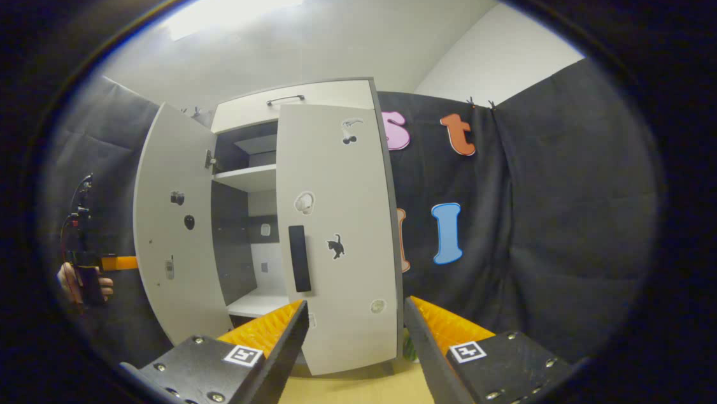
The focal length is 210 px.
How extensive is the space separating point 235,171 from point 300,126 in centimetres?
23.8

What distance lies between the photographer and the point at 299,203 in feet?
1.334

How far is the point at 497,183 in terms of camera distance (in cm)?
84.3

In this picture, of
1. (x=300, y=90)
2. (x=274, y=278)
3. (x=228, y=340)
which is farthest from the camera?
(x=274, y=278)

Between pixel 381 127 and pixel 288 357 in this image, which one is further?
pixel 381 127

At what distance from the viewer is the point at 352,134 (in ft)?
1.501

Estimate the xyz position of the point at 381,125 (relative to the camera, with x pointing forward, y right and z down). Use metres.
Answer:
(0.477, 0.058, -0.217)

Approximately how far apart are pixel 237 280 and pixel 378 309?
1.492ft

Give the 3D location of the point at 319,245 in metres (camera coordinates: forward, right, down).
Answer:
(0.411, -0.080, 0.101)

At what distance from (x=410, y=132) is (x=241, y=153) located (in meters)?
0.715

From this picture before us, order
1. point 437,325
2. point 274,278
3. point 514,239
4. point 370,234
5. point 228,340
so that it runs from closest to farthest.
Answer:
point 228,340
point 437,325
point 370,234
point 274,278
point 514,239

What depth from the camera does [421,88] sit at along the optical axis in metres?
1.921

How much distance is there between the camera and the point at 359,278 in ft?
1.345

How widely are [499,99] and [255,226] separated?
156.1 cm

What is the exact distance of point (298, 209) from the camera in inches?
15.94

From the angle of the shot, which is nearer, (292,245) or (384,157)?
(292,245)

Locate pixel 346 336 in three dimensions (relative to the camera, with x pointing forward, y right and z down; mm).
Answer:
(384, -26, 357)

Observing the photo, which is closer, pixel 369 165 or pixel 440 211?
pixel 369 165

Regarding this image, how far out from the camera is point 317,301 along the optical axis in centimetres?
39.0

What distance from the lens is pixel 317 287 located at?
0.395 metres

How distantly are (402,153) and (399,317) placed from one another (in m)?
0.704

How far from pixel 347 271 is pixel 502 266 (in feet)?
2.885

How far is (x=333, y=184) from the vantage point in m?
0.431
